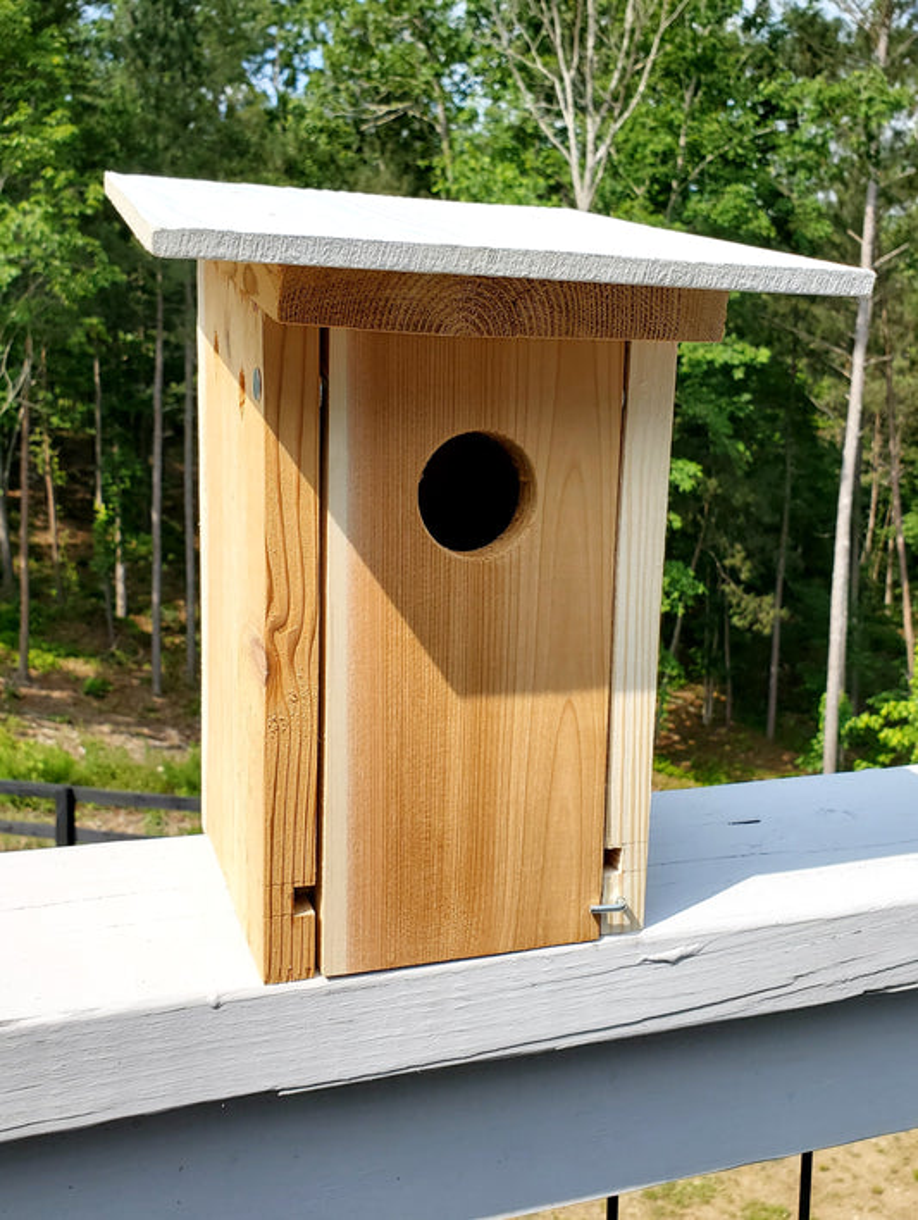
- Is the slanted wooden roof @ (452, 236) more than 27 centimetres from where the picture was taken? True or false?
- true
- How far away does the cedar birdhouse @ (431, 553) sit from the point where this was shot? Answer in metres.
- approx. 0.657 metres
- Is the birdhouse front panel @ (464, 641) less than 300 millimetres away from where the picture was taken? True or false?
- false
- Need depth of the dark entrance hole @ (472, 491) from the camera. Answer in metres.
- approx. 0.748 metres
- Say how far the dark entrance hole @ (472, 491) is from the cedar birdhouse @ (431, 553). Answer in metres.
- approx. 0.095 metres
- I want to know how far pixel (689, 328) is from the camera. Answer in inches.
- approx. 26.3 inches
